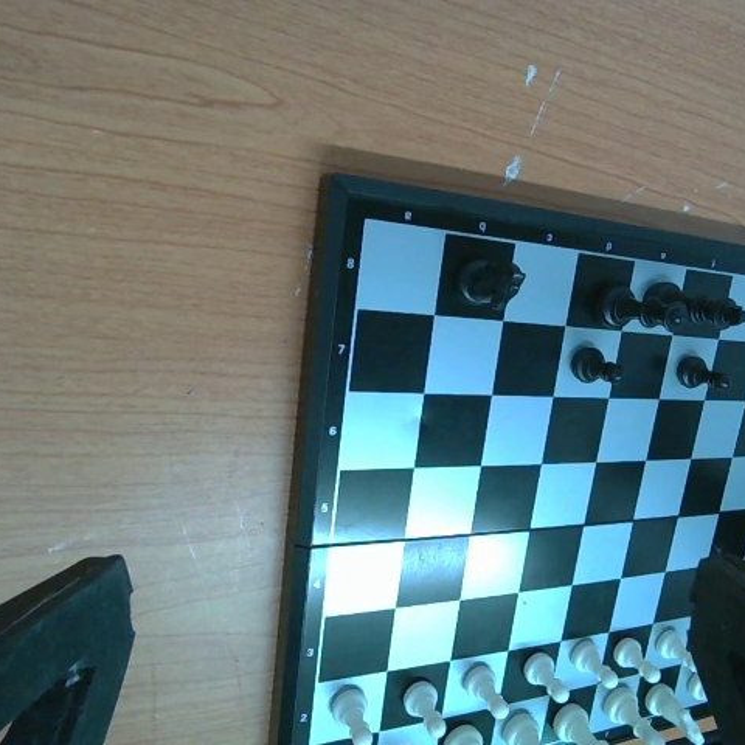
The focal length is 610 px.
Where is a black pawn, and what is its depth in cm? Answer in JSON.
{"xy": [590, 365], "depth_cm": 26.6}
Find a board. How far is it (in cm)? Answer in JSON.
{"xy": [497, 508], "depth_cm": 27.1}
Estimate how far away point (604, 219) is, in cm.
27.8
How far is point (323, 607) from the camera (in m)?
0.25
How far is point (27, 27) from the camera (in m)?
0.18
